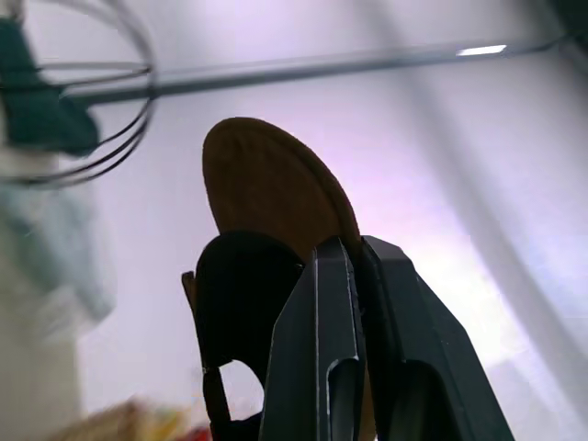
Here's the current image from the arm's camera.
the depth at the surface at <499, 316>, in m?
0.903 meters
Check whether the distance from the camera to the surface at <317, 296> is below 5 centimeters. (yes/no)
no
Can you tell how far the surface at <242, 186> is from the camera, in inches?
5.4 inches
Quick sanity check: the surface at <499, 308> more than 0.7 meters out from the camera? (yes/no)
yes
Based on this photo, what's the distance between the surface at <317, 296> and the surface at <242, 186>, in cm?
7.7 centimeters
